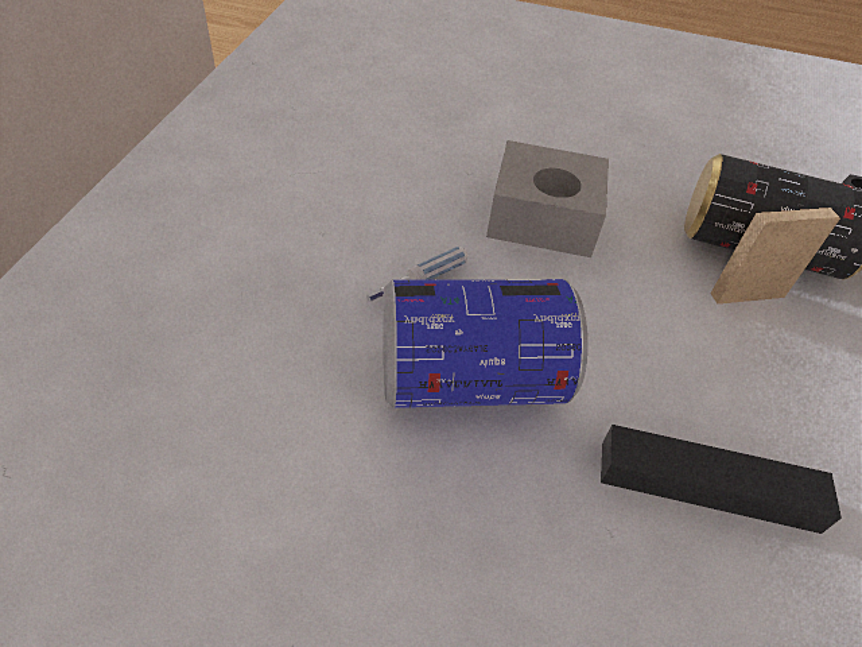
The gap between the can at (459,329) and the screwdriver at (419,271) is 3.4 cm.
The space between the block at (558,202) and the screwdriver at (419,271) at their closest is 3.2 cm.
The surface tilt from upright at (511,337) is 55 deg.
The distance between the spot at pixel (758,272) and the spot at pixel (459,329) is 24.1 cm.
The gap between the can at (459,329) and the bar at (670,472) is 2.6 cm.
